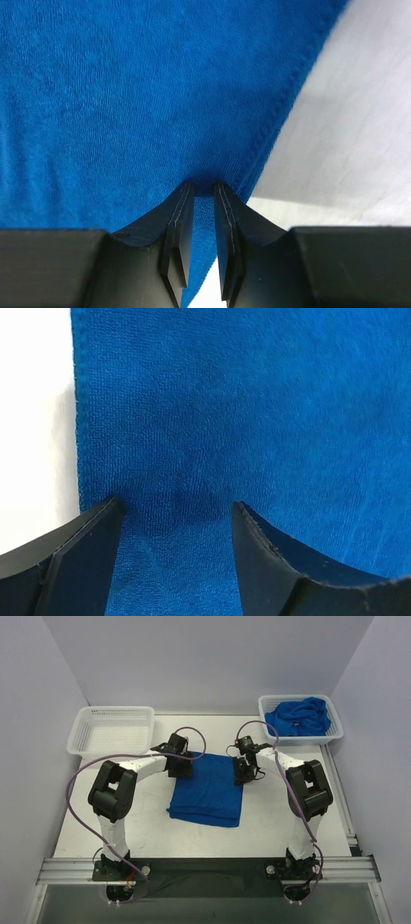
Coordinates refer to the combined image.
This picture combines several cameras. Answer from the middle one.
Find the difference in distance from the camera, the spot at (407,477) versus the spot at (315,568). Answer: 4.9 in.
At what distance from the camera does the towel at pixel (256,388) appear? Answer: 6.0 in.
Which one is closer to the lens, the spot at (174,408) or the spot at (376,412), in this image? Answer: The spot at (174,408).
